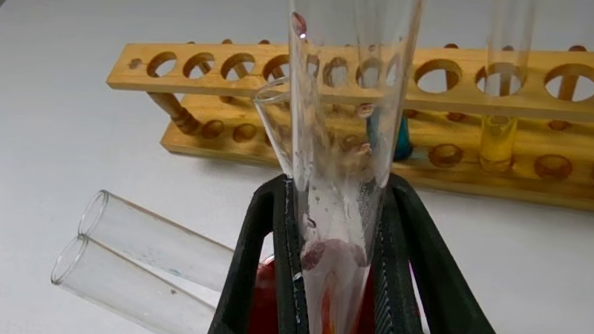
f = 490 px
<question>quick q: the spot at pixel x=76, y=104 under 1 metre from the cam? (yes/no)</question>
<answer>yes</answer>
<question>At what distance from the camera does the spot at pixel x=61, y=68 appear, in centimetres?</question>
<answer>~52.2 centimetres</answer>
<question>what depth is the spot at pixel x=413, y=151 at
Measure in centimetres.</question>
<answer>~31.3 centimetres</answer>
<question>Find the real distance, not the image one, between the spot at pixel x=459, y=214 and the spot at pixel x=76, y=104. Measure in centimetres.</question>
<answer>~37.4 centimetres</answer>
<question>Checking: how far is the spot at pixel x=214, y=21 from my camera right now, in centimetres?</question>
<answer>~48.4 centimetres</answer>
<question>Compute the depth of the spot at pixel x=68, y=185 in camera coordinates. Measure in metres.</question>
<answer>~0.413 metres</answer>
